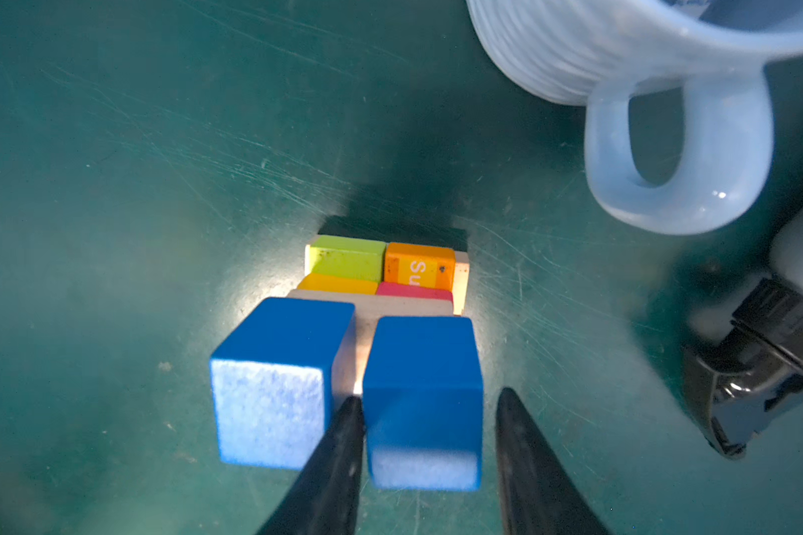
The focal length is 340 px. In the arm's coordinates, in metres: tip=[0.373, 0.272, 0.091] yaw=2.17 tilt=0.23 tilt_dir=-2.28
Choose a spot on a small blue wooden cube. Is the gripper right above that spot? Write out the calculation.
Small blue wooden cube: at (422, 376)
Going straight down, the gripper lands at: (416, 411)
Offset right in the picture ≈ 0.002 m
Offset up in the picture ≈ 0.018 m
Picture right, in the arm's axes = (cos(yaw), sin(yaw)) = (cos(2.17), sin(2.17)) = (-0.564, 0.826)
Picture up, in the arm's axes = (-sin(yaw), cos(yaw)) = (-0.826, -0.564)
Move = offset right × picture right + offset up × picture up = 0.002 × (-0.564, 0.826) + 0.018 × (-0.826, -0.564) = (-0.016, -0.008) m
Target = tip + move = (0.373, 0.272) + (-0.016, -0.008) = (0.357, 0.264) m
Distance to move = √((-0.016)² + (-0.008)²) = 0.018 m
Lined up (within 0.02 m)? 0.018 < 0.02, so yes
